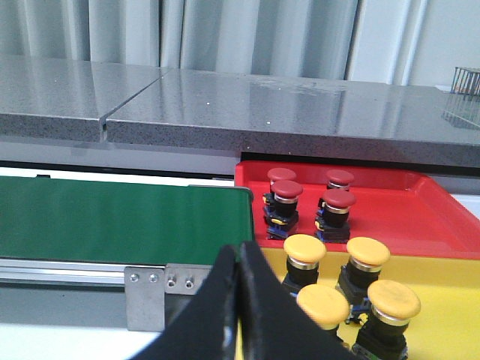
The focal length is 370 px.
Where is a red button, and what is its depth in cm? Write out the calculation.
Location: (339, 176)
Edges: (327, 177), (353, 177)
Span in pixels = 353 - 327 = 26 px
True span ≈ 3.4 cm
Distance from the camera = focal length * true span / span in pixels = 370 * 3.4 / 26 = 48.4 cm
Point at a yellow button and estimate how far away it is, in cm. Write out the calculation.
Location: (304, 247)
Edges: (284, 243), (324, 253)
Span in pixels = sqrt((324 - 284)^2 + (253 - 243)^2) = 41 px
True span ≈ 3.6 cm
Distance from the camera = focal length * true span / span in pixels = 370 * 3.6 / 41 = 32.5 cm
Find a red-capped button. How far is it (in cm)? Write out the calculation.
Location: (337, 198)
Edges: (323, 194), (355, 203)
Span in pixels = sqrt((355 - 323)^2 + (203 - 194)^2) = 33 px
True span ≈ 3.6 cm
Distance from the camera = focal length * true span / span in pixels = 370 * 3.6 / 33 = 40.4 cm
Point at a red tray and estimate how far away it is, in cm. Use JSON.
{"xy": [402, 209], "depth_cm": 56.7}
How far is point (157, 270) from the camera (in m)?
0.30
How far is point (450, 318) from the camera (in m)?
0.36
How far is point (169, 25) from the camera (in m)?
1.15
